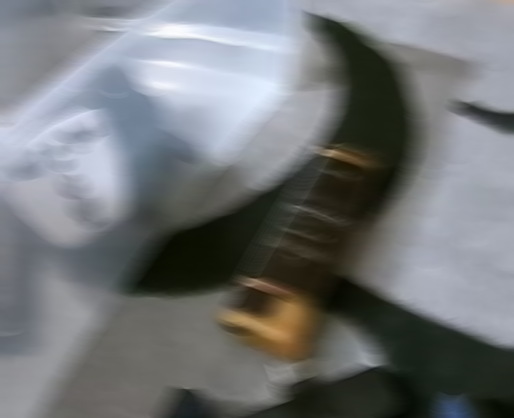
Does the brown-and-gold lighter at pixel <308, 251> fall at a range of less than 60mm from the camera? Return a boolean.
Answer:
False
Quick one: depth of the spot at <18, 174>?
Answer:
97mm.
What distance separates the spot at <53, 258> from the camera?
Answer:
116mm.
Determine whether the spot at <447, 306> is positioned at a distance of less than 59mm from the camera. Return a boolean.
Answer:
False
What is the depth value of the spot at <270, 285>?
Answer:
135mm.
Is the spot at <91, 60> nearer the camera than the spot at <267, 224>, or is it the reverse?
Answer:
The spot at <91, 60>.
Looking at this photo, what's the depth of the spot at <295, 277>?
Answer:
136mm.
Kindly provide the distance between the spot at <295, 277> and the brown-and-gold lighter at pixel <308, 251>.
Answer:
10mm.
